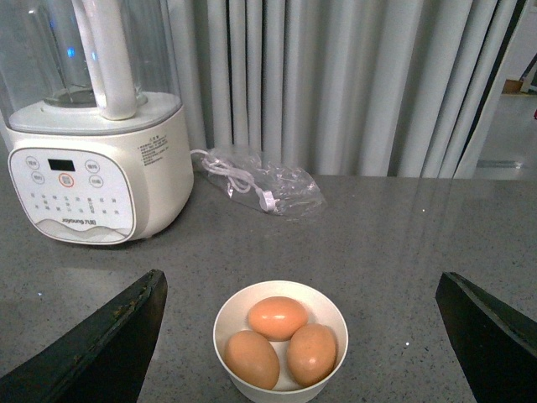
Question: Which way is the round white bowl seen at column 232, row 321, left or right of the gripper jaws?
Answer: Left

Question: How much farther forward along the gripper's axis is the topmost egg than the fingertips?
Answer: 14cm

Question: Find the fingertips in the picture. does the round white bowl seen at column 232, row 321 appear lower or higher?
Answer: Lower

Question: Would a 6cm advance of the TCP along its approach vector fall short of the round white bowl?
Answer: Yep

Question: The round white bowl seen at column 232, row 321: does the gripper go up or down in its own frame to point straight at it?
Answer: Down

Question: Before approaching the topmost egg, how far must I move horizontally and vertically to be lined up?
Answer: Left: 0cm; down: 18cm

